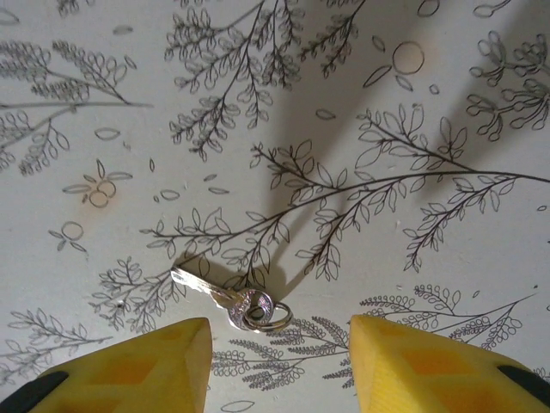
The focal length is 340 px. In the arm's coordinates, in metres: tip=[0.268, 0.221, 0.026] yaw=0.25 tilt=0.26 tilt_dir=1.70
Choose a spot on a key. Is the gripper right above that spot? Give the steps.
Key: pixel (237, 303)
Where the gripper would land: (279, 309)
Gap right in the image ≈ -0.014 m
Gap up in the image ≈ 0.003 m
Image right, in the arm's axes = (cos(yaw), sin(yaw)) = (cos(0.25), sin(0.25)) = (0.969, 0.247)
Image up, in the arm's axes = (-sin(yaw), cos(yaw)) = (-0.247, 0.969)
Move = gap right · image right + gap up · image up = -0.014 · (0.969, 0.247) + 0.003 · (-0.247, 0.969) = (-0.014, -0.001) m
Target = tip + move = (0.268, 0.221) + (-0.014, -0.001) = (0.254, 0.220) m
Distance to move = √((-0.014)² + (-0.001)²) = 0.014 m
Lined up (within 0.02 m)? 0.014 < 0.02, so yes
